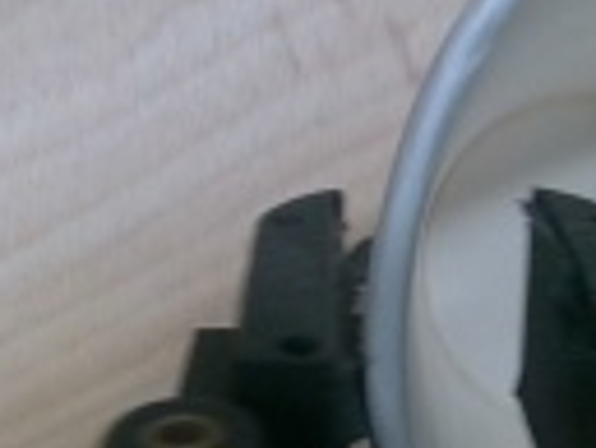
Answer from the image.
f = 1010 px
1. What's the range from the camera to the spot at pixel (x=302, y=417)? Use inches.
3.1 inches
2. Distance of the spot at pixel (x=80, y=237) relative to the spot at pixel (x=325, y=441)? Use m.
0.121 meters
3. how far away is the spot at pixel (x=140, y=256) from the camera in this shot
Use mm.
190 millimeters
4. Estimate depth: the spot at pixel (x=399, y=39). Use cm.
18.9 centimeters
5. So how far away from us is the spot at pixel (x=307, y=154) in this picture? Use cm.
19.0 centimeters
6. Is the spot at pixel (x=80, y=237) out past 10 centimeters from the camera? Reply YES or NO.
YES
